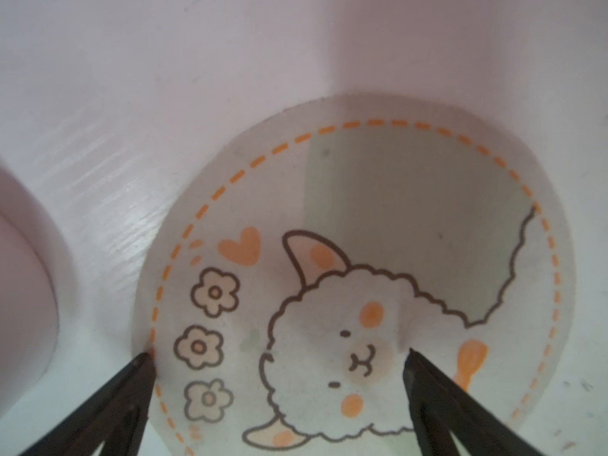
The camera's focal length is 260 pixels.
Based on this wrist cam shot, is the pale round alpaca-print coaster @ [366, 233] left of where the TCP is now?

no

